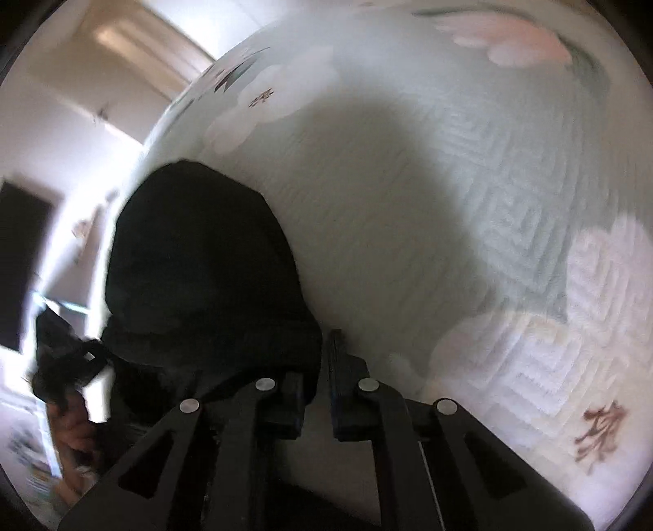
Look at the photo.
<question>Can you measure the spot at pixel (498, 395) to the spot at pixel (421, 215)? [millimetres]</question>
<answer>82 millimetres</answer>
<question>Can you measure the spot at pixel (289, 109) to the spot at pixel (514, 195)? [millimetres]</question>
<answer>188 millimetres</answer>
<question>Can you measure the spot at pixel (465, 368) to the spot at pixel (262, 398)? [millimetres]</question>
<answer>72 millimetres</answer>
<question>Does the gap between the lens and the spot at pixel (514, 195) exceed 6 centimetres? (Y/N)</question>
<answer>Y</answer>
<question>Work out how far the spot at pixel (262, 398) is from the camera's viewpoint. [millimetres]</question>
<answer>70 millimetres</answer>
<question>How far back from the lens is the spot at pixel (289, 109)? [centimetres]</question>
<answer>18.6 centimetres</answer>
